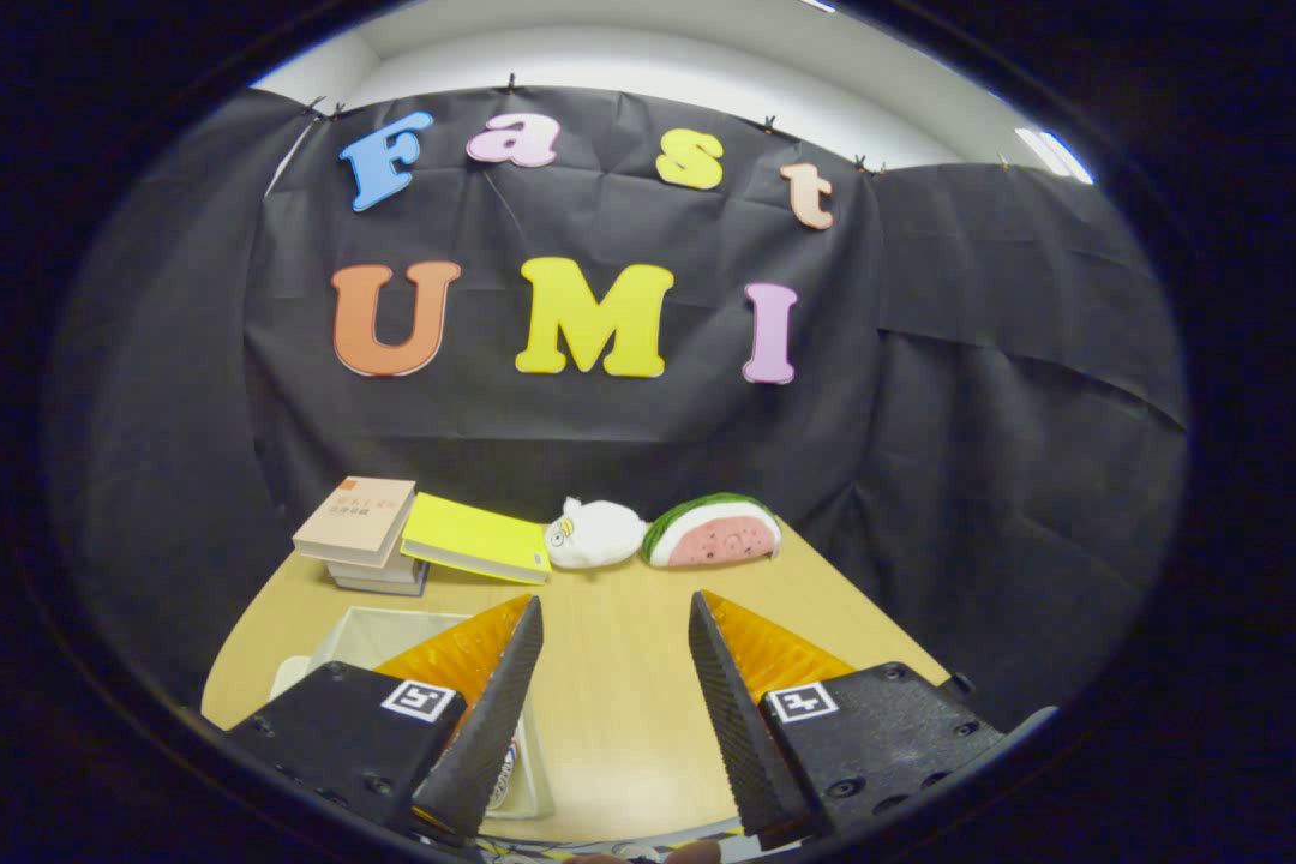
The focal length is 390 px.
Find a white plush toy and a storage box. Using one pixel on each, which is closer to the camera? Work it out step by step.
White plush toy: at (597, 532), depth ≈ 66.0 cm
Storage box: at (372, 631), depth ≈ 30.8 cm
Comparison: 30.8 < 66.0
Closer: storage box
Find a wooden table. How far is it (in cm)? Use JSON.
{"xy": [611, 697], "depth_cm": 38.2}
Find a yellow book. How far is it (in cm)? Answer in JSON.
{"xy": [475, 537], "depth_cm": 60.5}
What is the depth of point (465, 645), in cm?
9.8
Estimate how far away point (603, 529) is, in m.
0.666
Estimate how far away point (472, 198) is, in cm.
63.8
